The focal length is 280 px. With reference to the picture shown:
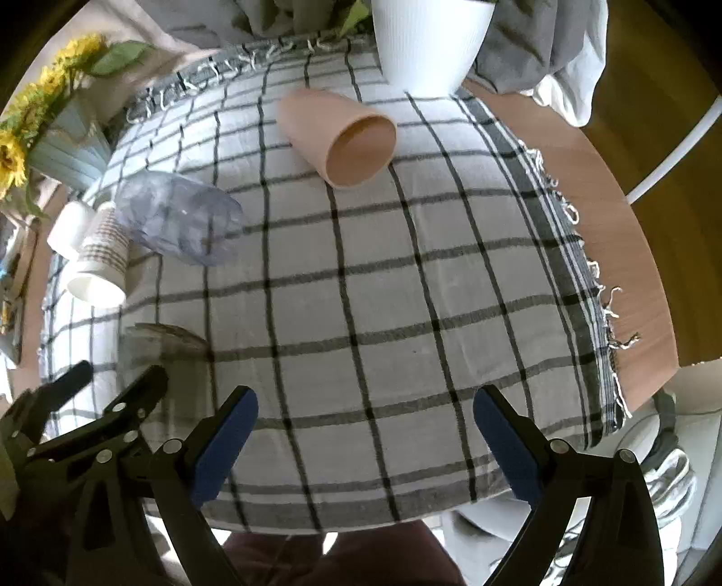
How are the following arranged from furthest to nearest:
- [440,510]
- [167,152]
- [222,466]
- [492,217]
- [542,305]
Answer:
[167,152], [492,217], [542,305], [440,510], [222,466]

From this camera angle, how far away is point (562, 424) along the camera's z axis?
0.578 ft

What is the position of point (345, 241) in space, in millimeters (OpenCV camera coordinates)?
(-16, -54, 218)

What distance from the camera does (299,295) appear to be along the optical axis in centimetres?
20.7

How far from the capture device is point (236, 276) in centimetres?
21.1

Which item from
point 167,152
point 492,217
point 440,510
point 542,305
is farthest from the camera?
point 167,152

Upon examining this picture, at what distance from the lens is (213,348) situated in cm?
19.7

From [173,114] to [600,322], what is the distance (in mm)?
637

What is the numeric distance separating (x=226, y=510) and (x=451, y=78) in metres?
0.511

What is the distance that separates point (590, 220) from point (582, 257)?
73mm

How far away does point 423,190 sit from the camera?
230 mm

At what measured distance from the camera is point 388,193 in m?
0.230

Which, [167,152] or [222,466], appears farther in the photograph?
[167,152]

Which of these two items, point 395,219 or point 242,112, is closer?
point 395,219

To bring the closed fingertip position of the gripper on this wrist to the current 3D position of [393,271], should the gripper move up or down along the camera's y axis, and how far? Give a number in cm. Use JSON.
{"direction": "up", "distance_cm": 6.6}

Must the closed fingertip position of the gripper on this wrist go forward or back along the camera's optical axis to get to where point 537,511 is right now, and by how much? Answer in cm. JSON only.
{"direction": "back", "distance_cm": 8.7}

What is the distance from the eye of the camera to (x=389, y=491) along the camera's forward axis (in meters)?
0.170

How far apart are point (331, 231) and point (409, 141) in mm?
135

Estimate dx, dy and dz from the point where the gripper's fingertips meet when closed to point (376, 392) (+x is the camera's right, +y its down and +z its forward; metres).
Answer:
(0.007, 0.021, 0.059)

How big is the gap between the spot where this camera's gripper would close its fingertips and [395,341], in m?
0.073

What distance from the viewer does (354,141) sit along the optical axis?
22.8 cm

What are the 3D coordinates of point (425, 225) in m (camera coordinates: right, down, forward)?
(0.051, -0.070, 0.221)

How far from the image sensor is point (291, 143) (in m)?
0.226

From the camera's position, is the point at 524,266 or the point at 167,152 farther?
the point at 167,152

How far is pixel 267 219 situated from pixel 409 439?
212 millimetres

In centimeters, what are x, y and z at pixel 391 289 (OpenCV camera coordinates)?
(2.0, -1.6, 20.7)

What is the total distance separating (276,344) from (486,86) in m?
0.450
